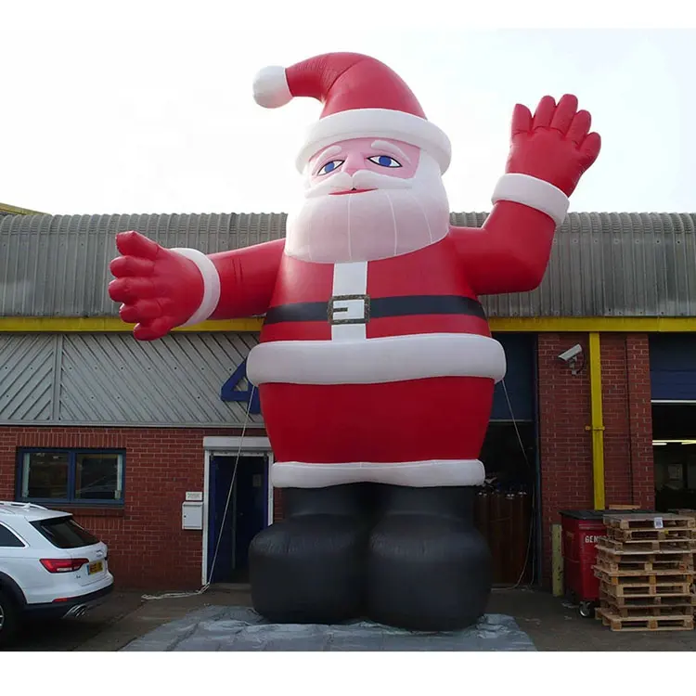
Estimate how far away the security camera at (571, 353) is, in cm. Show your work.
Endpoints: (559, 359), (581, 345)
Physical span ≈ 30.2 cm
Span in the image = √((581 - 559)² + (359 - 345)²) = 26 px
Focal length ≈ 800 px
Depth = focal length · physical span / span in the image = 800 · 30.2 / 26 = 929.2 cm
